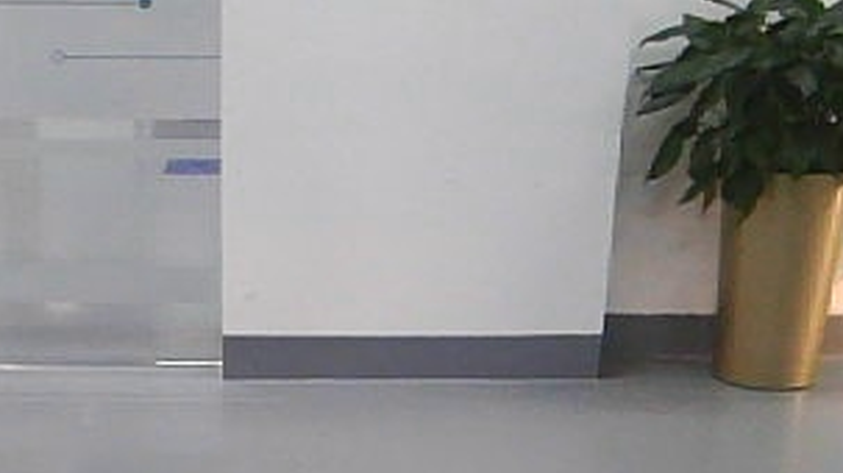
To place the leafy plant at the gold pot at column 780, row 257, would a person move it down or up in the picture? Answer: Down.
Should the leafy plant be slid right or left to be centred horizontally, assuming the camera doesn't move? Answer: Left.
